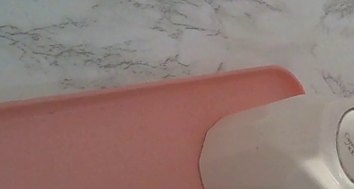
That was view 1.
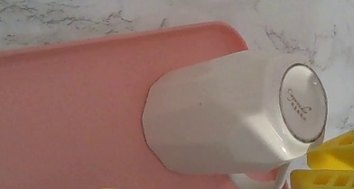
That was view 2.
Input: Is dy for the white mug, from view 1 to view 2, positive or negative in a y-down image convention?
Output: negative
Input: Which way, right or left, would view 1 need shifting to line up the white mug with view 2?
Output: left
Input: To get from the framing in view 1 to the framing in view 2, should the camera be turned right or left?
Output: right
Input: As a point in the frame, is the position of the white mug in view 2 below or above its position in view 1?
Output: above
